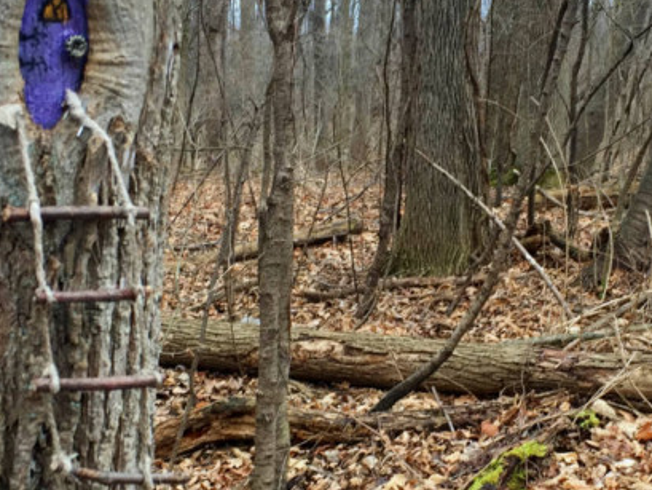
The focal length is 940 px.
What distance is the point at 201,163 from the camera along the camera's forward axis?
33.8 ft

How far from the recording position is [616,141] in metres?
7.84

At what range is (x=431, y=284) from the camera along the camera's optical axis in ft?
25.6

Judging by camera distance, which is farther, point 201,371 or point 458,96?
point 458,96

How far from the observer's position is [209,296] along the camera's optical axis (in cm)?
562

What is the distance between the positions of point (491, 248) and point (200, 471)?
3458 mm

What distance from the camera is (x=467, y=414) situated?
5.31m

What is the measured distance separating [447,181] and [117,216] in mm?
6730

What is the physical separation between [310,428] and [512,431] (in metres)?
1.13

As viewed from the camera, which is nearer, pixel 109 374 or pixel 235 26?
pixel 109 374

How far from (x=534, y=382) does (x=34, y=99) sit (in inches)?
174

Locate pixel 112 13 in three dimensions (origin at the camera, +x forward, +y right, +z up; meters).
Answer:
(1.52, -0.32, 0.35)

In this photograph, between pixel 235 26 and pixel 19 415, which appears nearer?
pixel 19 415

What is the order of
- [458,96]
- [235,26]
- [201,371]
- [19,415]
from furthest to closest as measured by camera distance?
[235,26]
[458,96]
[201,371]
[19,415]

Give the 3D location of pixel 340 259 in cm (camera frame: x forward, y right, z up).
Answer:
(908, 16, -15)

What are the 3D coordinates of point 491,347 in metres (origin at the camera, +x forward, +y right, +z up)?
(5.68, 1.03, -0.63)

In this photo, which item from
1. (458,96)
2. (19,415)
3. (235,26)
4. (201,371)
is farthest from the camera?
(235,26)

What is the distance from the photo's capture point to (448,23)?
8.03 m

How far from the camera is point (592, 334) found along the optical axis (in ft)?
17.8

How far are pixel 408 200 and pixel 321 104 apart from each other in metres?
4.18

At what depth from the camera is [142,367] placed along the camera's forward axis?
163 cm

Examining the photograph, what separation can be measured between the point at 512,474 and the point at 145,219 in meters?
3.28

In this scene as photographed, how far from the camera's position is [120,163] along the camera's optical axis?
1.55 metres
